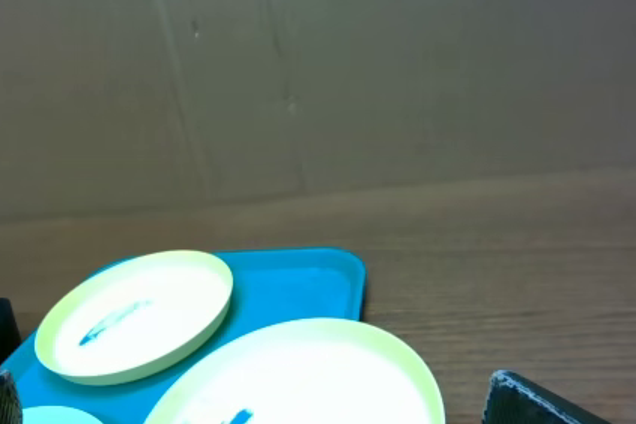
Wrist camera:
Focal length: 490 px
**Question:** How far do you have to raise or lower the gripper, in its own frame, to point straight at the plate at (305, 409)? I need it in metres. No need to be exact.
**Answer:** 0.17 metres down.

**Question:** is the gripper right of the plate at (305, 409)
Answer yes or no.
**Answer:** No.

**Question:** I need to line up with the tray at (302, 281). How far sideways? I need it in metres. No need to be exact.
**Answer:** 0.05 metres right.

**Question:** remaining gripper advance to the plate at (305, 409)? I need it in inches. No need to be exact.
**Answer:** About 6 inches.

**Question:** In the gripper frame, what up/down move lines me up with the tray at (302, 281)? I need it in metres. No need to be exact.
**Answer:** 0.17 metres down.

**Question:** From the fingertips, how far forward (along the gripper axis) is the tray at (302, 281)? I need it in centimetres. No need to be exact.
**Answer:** About 32 centimetres.

